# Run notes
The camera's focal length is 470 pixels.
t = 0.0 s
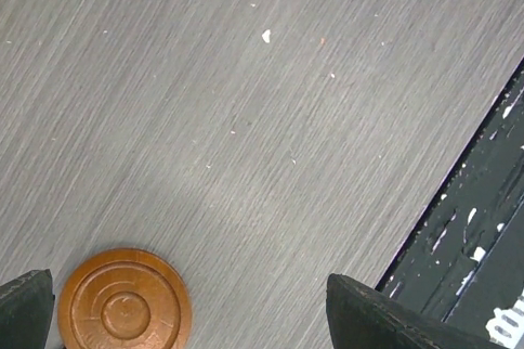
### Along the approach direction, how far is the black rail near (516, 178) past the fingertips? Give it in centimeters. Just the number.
20.1

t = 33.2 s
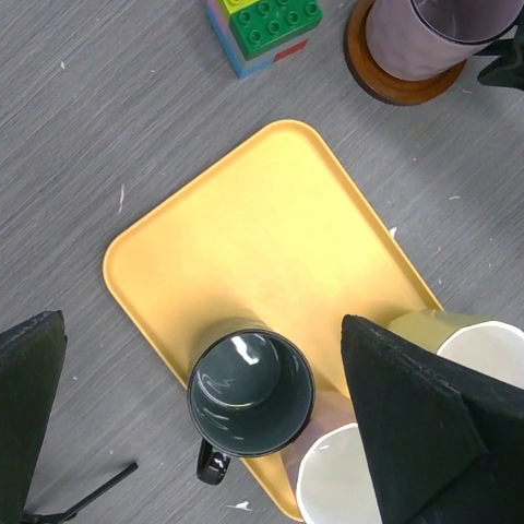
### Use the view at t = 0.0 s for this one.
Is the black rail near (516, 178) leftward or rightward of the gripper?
right

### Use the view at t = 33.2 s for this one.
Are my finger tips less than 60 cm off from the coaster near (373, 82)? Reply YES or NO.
YES

